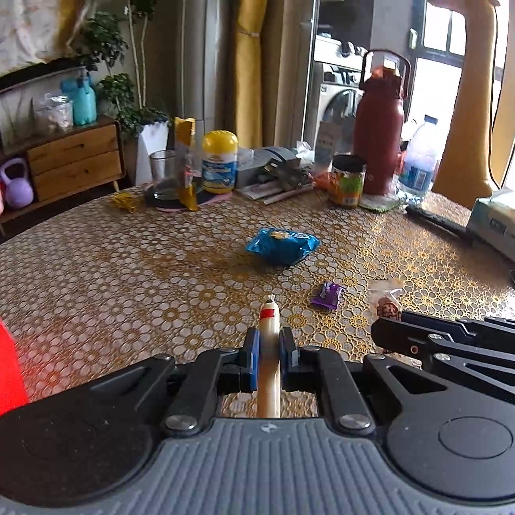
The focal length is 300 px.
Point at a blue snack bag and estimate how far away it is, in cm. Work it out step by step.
Location: (281, 245)
Edge pixels: (247, 242), (309, 254)
Apparent span = √((309 - 247)² + (254 - 242)²) = 63 px
True span ≈ 7.8 cm
Depth = focal length × true span / apparent span = 300 × 7.8 / 63 = 37.1 cm
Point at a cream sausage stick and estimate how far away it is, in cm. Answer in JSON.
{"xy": [269, 333], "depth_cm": 13.1}
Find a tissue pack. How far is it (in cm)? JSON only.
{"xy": [509, 226], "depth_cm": 39.9}
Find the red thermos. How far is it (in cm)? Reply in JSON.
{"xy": [380, 131], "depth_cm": 49.8}
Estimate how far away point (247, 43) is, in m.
1.234
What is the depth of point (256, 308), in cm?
31.1
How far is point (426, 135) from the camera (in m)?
0.478
